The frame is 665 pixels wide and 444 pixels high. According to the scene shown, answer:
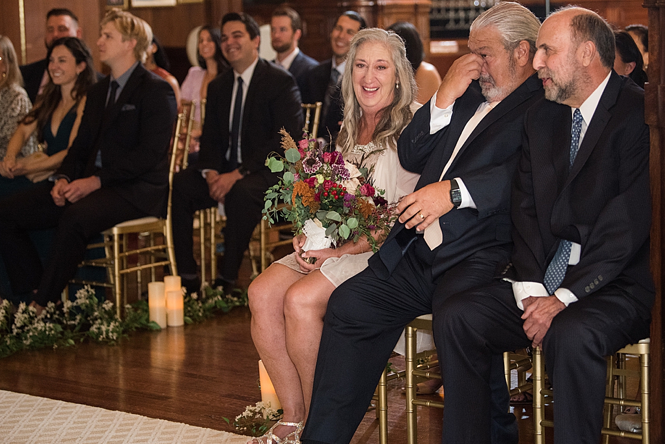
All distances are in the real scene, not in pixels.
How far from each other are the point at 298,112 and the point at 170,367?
212 cm

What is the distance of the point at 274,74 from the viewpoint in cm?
666

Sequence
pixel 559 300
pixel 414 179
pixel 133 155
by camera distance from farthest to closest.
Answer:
pixel 133 155 > pixel 414 179 > pixel 559 300

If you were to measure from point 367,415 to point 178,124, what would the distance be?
2.52 metres

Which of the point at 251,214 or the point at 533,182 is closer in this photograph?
the point at 533,182

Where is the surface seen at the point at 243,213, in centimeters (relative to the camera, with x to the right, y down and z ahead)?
(-55, -5, 641)

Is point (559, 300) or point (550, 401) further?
point (550, 401)

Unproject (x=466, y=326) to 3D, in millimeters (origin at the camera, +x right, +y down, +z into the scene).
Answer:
(423, 330, 3272)

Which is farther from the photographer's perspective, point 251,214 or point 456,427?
point 251,214

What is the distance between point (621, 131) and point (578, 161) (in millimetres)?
161

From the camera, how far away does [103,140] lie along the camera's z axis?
6.04 m

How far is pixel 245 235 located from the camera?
6452 millimetres

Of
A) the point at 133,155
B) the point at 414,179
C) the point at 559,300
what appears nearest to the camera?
the point at 559,300

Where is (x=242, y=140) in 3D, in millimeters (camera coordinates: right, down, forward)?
(-576, -517, 6661)

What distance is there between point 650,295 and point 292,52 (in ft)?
18.0

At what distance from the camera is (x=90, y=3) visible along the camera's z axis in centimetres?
1035

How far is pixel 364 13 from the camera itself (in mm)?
10614

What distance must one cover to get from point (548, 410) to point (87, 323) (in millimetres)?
2843

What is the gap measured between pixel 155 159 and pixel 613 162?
3.41 m

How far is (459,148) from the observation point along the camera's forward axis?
3706 mm

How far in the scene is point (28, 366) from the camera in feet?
17.2

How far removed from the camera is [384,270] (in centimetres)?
368

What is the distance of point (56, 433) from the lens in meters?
4.16
